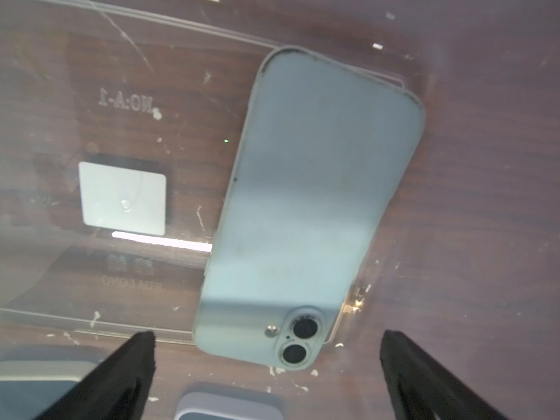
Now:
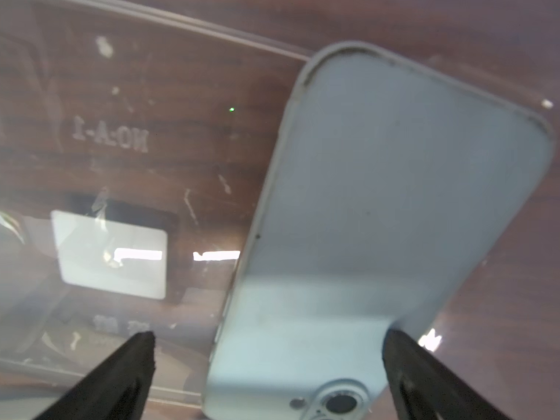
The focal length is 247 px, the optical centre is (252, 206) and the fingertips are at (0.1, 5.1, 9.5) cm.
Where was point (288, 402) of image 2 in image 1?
[263, 331]
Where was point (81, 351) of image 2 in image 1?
[94, 291]
